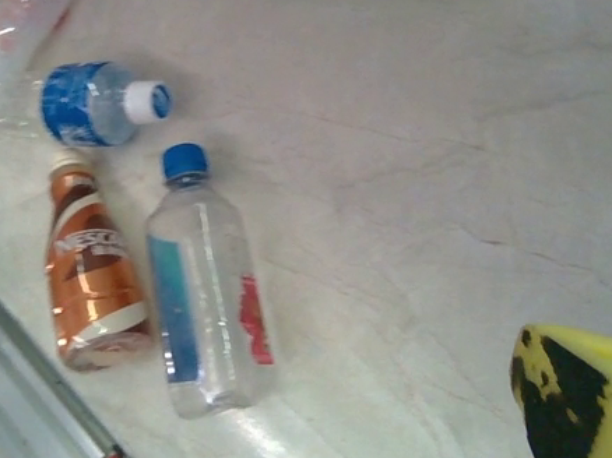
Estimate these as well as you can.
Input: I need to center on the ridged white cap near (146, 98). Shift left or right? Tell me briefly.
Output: Going by the photo, left.
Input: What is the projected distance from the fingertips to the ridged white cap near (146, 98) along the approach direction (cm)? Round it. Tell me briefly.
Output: Roughly 29 cm.
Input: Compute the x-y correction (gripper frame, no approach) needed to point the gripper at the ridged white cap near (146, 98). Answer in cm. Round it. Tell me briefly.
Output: You'd move 6 cm left and 6 cm down.
